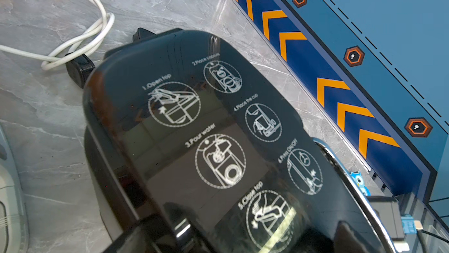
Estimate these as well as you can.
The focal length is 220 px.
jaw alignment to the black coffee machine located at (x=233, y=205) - Left 0.3 cm / up 1.7 cm
